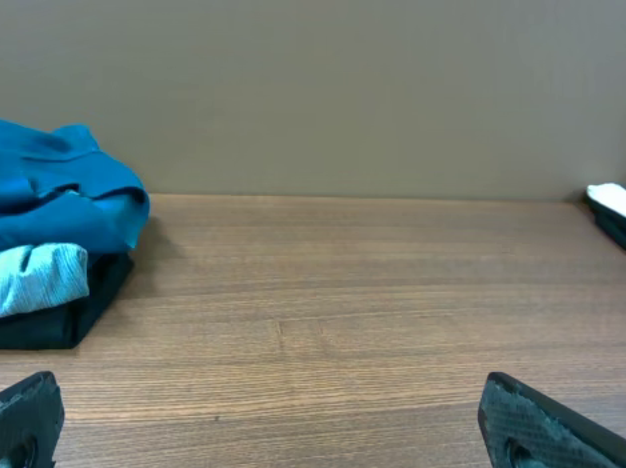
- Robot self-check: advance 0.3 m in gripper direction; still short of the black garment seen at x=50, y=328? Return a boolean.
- false
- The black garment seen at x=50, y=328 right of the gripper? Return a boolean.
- false
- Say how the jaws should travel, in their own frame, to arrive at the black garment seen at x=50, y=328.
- left: 0.170 m; down: 0.131 m; forward: 0.193 m
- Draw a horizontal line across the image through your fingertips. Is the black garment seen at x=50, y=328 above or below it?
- above
